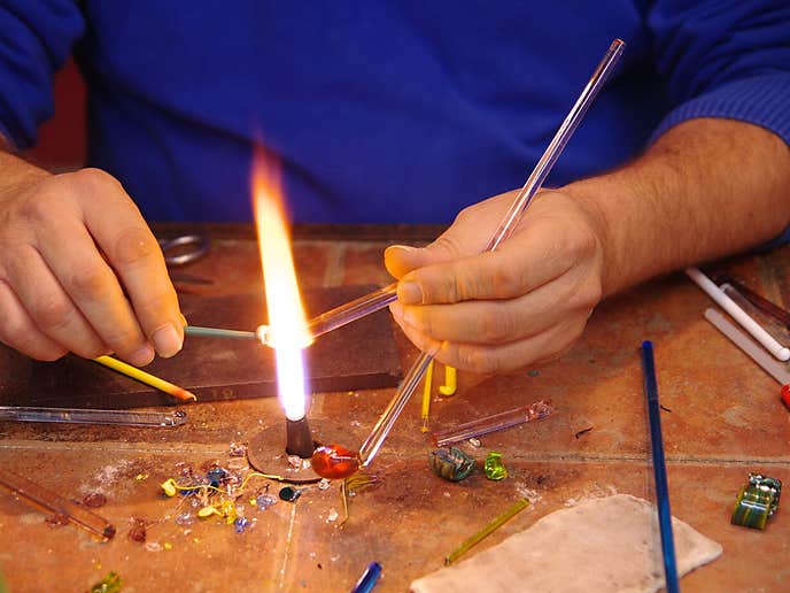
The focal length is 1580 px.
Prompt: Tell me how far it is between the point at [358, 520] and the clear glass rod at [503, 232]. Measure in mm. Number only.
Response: 136

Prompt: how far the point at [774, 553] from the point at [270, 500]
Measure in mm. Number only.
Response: 203

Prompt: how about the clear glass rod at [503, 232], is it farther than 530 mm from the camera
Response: Yes.

